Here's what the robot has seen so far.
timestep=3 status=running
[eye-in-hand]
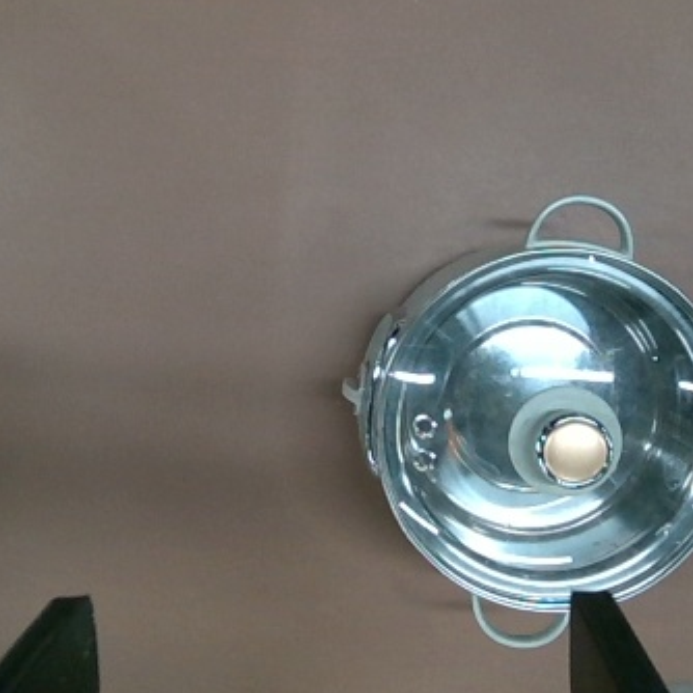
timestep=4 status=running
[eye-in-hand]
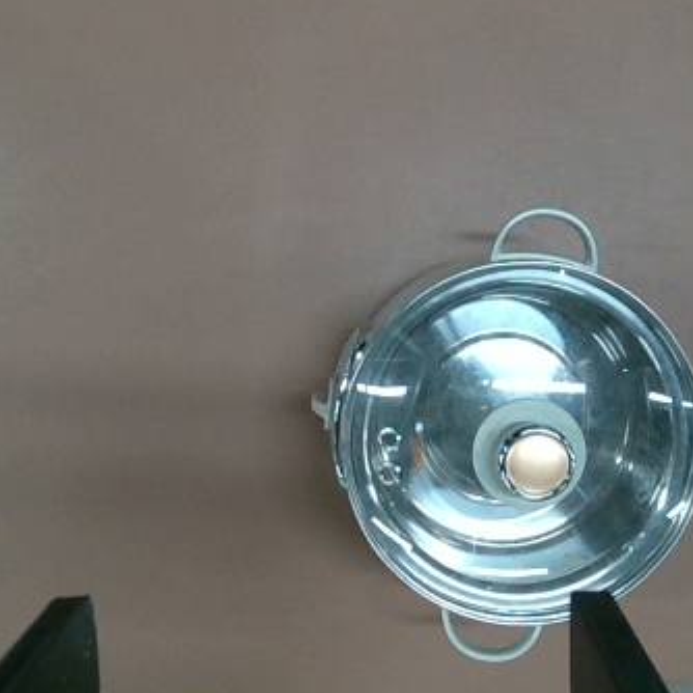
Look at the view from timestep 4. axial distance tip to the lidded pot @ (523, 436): 0.317 metres
